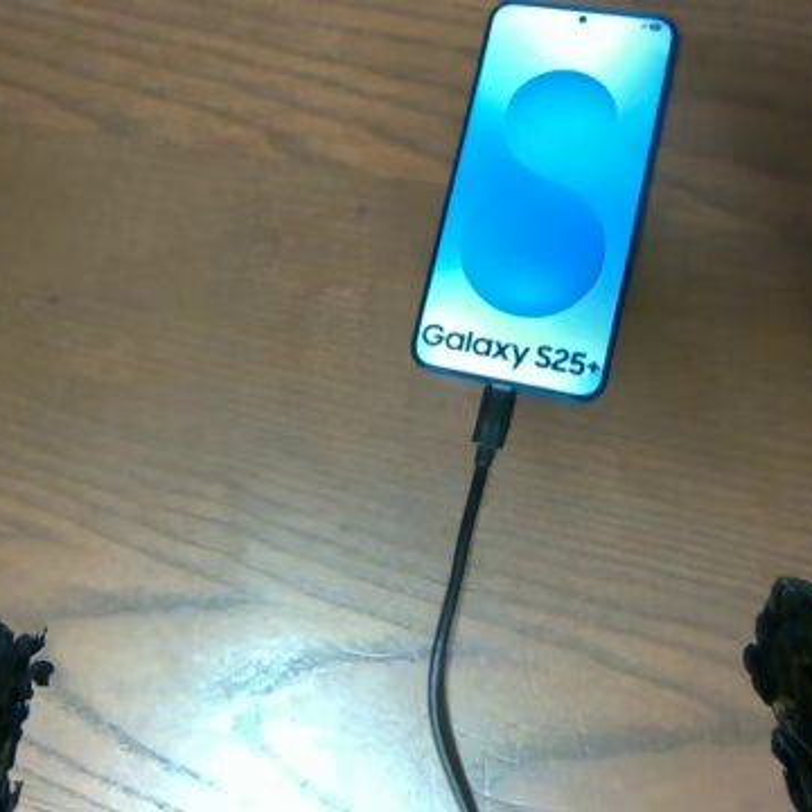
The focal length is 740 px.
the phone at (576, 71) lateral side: right
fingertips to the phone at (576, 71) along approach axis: 24.5 cm
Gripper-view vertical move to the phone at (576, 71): up
